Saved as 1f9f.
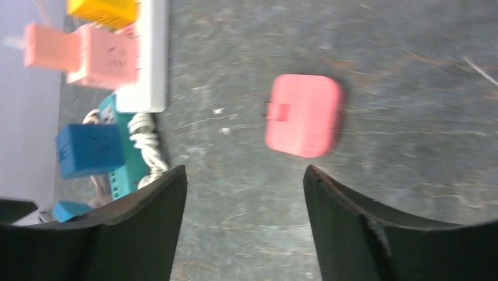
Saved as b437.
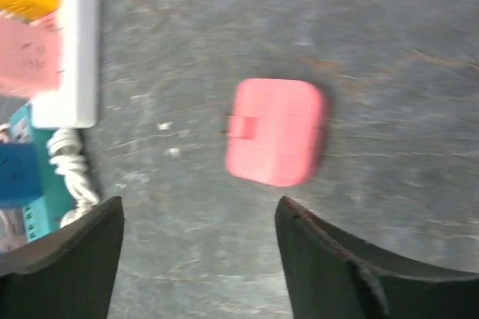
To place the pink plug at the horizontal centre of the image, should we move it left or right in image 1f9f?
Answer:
right
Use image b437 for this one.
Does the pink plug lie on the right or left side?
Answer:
left
